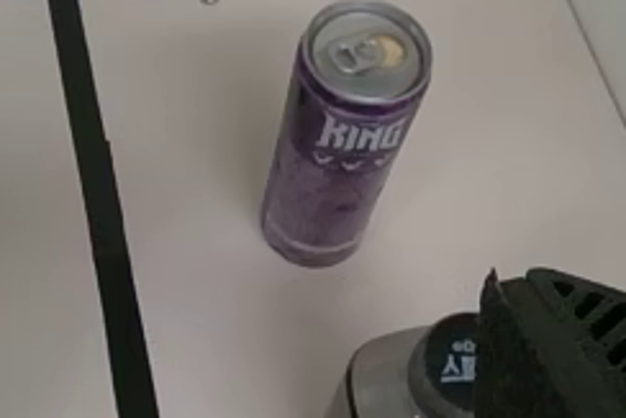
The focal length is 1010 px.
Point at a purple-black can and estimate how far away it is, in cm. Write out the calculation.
Position in the image: (363, 73)
Edge pixels: (287, 115), (396, 151)
Apparent size = sqrt((396 - 287)**2 + (151 - 115)**2) = 115 px
Real size ~ 5.0 cm
Distance from the camera = focal length * real size / apparent size = 1010 * 5.0 / 115 = 43.9 cm
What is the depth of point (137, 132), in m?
0.57
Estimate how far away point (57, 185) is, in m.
0.55
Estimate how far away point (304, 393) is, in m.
0.51
